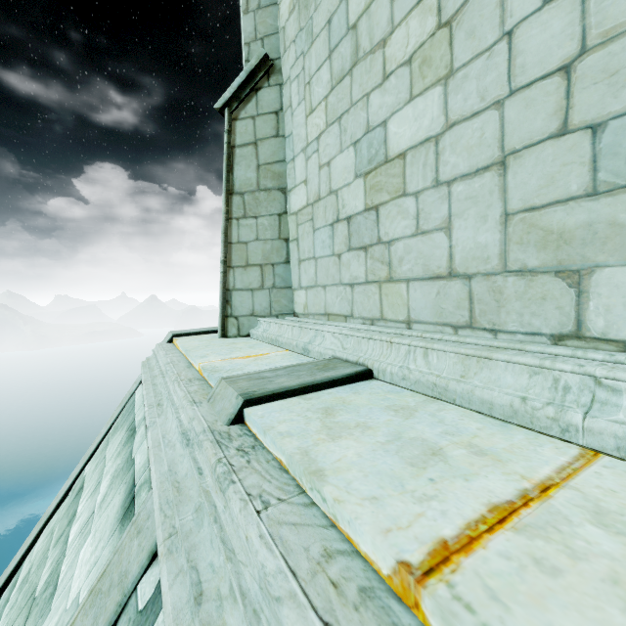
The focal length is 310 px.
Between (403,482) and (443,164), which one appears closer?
(403,482)

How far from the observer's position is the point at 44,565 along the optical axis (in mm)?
3383

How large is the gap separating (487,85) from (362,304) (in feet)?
6.32

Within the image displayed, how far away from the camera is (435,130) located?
2316mm

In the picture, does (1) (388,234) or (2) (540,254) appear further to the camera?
(1) (388,234)

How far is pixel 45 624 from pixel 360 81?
17.1 ft

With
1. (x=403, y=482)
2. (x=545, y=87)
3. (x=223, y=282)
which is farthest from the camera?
(x=223, y=282)

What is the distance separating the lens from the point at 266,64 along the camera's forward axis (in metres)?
4.41

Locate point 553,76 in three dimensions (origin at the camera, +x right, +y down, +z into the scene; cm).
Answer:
(128, -126, 167)

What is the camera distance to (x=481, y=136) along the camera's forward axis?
202 cm

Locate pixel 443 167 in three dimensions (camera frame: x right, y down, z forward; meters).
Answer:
(0.95, -1.06, 2.28)

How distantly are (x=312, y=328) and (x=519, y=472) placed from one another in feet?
7.68

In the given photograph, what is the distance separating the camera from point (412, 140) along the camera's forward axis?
2.50 metres

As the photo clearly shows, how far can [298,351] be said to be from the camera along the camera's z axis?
11.2 ft

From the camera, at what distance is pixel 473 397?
1644mm

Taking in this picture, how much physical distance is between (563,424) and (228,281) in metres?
4.39

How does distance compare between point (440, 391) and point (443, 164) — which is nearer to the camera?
point (440, 391)

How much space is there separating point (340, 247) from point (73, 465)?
10482cm

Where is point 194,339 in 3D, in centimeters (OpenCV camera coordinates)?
(-186, 42, 491)

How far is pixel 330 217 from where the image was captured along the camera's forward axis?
3.60 meters

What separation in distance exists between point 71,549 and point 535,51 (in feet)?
17.0

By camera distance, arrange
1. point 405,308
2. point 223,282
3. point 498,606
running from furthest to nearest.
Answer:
point 223,282, point 405,308, point 498,606

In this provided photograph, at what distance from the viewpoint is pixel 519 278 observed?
6.21ft
